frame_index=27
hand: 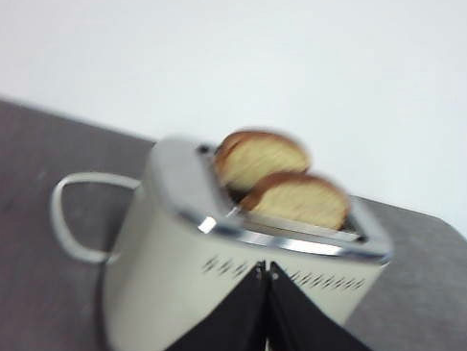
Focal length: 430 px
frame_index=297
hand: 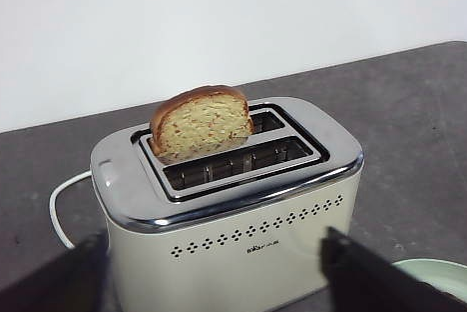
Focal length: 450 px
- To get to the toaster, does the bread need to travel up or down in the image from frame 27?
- Down
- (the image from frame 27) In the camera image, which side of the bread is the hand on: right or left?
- Right
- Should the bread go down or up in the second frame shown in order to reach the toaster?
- Down
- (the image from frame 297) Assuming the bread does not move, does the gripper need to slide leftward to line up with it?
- Yes
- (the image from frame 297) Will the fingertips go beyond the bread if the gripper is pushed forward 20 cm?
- No
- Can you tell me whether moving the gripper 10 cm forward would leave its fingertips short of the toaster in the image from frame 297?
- Yes
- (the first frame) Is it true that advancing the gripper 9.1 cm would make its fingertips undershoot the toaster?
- Yes
